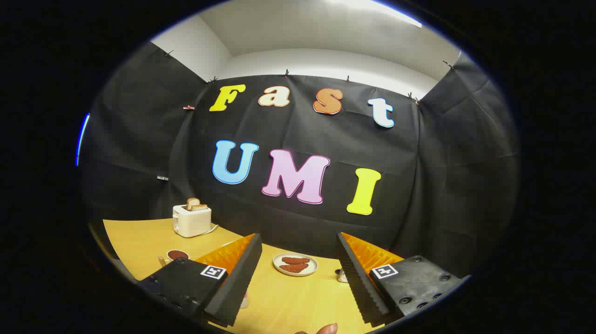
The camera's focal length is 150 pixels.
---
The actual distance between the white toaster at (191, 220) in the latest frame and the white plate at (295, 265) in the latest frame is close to 21 inches.
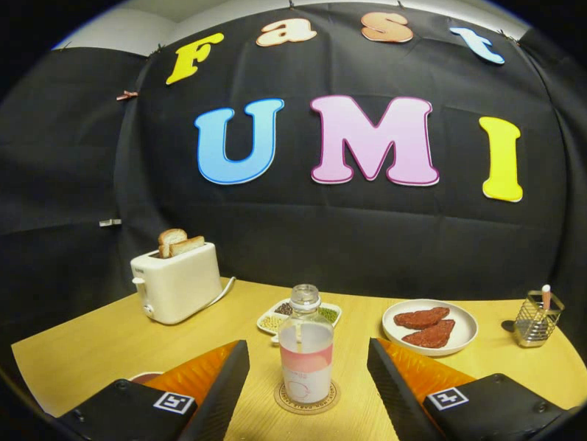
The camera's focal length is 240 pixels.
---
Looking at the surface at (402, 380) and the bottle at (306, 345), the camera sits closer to the surface at (402, 380).
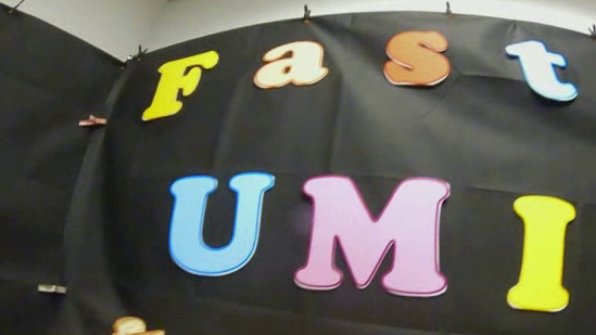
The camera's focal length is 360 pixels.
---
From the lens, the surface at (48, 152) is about 44 inches away.
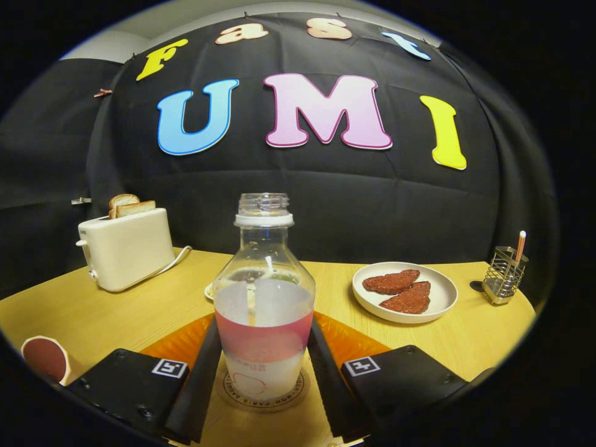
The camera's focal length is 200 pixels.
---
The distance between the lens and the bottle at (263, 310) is 4 inches.
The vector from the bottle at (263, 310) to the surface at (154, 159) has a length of 29 inches.
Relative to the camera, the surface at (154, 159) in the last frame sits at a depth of 22 inches.
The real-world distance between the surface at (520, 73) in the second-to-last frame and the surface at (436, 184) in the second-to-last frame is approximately 19 inches.
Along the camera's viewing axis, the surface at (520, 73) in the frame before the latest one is 33 inches out.
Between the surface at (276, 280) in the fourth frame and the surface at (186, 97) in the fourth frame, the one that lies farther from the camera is the surface at (186, 97) in the fourth frame.
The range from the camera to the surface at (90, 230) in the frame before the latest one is 44 inches.
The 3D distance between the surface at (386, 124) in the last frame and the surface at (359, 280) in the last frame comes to 18 inches.
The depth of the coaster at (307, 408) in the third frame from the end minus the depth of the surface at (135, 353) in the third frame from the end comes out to -4 inches.
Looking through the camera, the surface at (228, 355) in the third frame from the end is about 4 inches away.
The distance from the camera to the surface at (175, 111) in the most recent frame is 20 inches.
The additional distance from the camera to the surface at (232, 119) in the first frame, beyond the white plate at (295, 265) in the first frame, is 16 inches.
